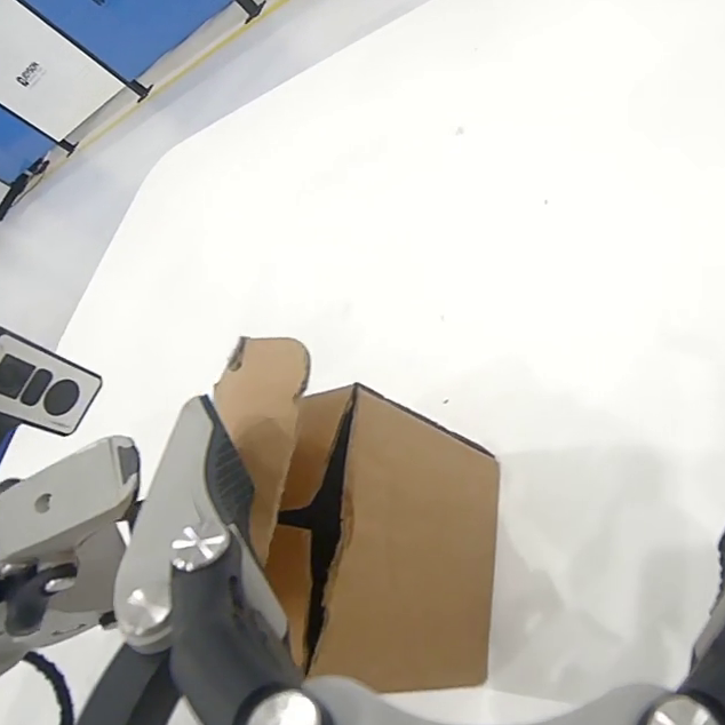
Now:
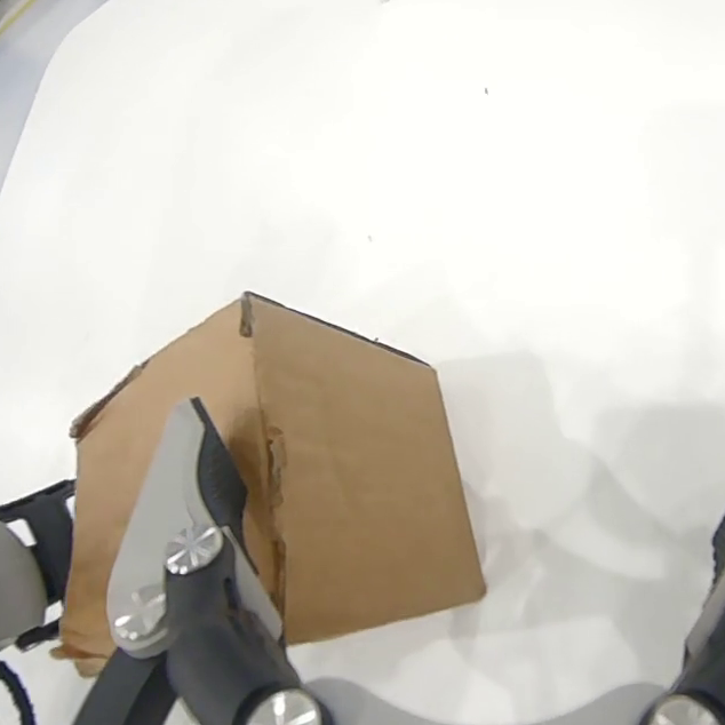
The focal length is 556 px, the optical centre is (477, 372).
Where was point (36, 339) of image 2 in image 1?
[107, 420]
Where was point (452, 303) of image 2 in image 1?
[506, 404]
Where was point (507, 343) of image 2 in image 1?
[555, 440]
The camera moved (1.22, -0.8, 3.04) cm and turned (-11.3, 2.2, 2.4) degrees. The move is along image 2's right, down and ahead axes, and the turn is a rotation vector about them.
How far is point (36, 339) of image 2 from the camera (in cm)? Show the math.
In image 1: (107, 420)
Lens distortion: too large to triangulate
Depth by eye ≈ 39.5 cm
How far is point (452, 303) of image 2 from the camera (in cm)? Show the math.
In image 1: (506, 404)
Lens distortion: small
Corrected for the turn = (506, 404) rotated by (11.3, -2.2, -2.4) degrees = (484, 293)
Disparity in x = 484 − 452 = 32 px
Pixels from centre = 484 − 477 = 7 px
Depth = (focal length × move right − pixels from centre × move ahead) / disparity = (556 × 1.22 − 7 × 3.04) / 32 = (678.32 − 21.28) / 32 = 657.04 / 32 = 20.5 cm
